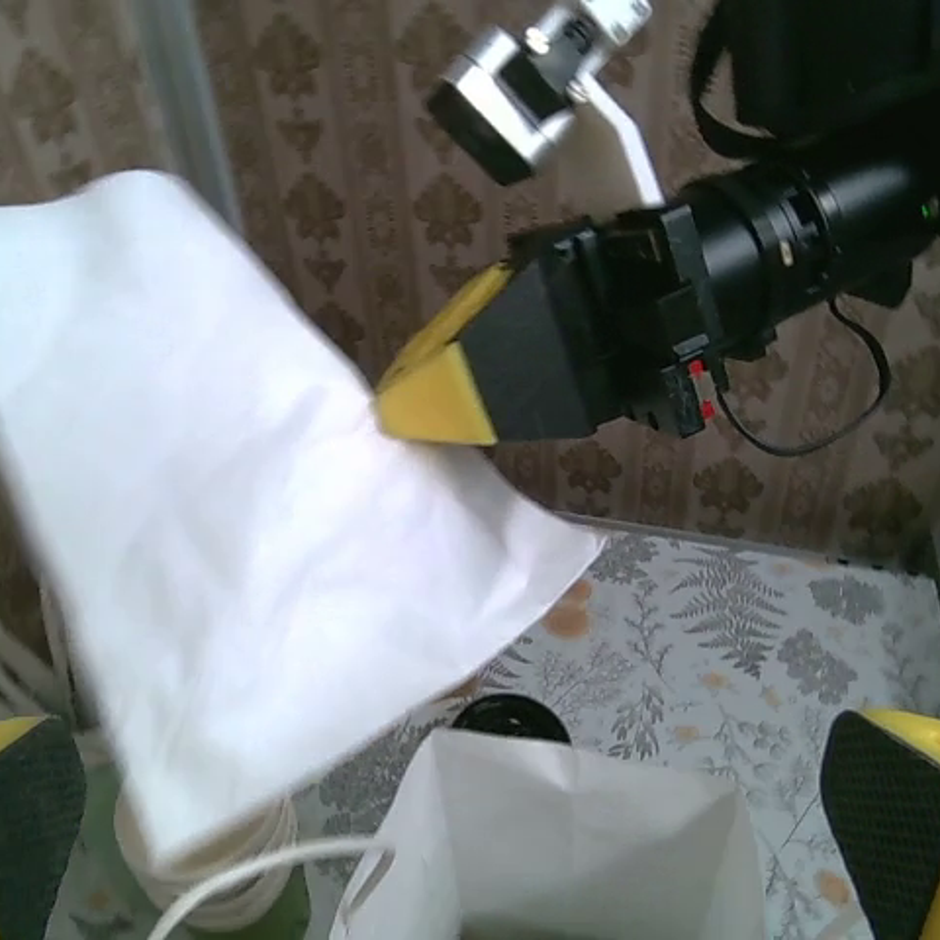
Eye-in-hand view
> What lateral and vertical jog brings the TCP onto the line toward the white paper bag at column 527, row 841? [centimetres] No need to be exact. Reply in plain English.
Adjust 4 centimeters right and 20 centimeters down.
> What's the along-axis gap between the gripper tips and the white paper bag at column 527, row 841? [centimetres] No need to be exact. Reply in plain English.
Close to 15 centimeters.
